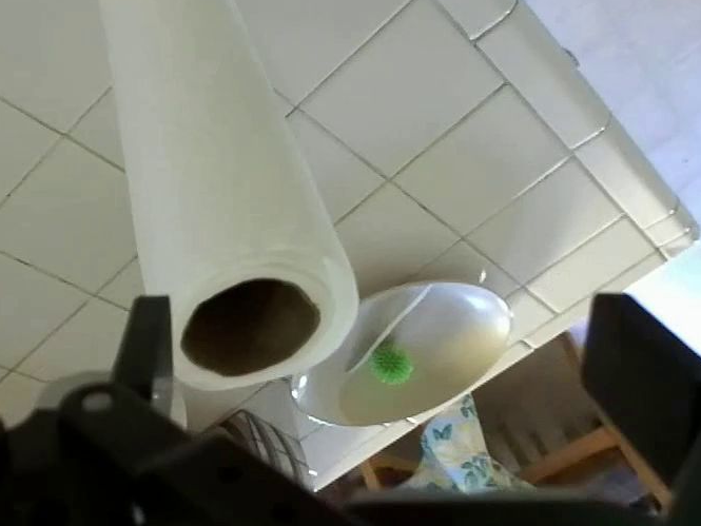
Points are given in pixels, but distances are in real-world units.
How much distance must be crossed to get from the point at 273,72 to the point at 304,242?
305 mm

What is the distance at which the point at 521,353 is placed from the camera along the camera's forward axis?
84.1 centimetres

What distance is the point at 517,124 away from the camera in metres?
0.598

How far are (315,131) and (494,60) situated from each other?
0.131 metres

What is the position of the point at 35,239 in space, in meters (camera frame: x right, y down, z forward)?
(-0.226, -0.016, 0.531)

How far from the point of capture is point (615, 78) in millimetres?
1887

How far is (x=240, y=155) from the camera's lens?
0.241m

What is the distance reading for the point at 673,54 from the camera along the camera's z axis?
1.885 m

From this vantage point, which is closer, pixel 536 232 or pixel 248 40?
pixel 248 40

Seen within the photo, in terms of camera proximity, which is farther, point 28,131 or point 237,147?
point 28,131

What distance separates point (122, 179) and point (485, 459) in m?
1.594

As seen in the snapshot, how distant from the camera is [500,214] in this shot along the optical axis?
670mm

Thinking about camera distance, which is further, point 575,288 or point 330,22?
point 575,288

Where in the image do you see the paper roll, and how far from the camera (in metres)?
(224,116), 0.255 metres

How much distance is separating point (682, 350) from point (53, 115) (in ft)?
1.379

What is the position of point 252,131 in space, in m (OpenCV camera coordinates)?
(-0.033, -0.044, 0.253)

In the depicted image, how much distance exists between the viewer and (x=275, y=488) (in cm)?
9.0

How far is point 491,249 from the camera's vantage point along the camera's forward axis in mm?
700
